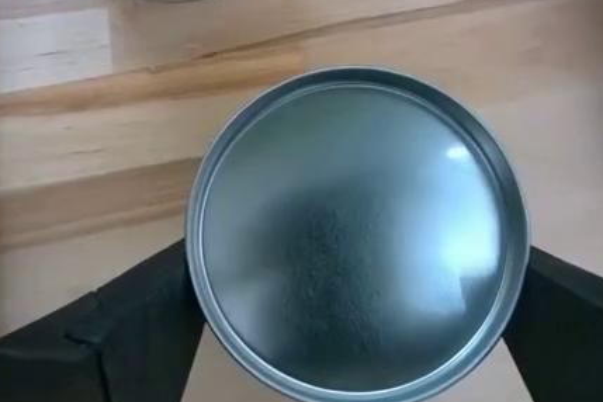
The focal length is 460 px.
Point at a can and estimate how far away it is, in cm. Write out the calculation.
Location: (356, 236)
Edge pixels: (187, 239), (527, 239)
Apparent size = 527 - 187 = 340 px
True size ≈ 6.5 cm
Distance = focal length · true size / apparent size = 460 · 6.5 / 340 = 8.8 cm
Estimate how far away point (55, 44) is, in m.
0.204
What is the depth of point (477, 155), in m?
0.091
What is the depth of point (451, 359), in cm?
8.3
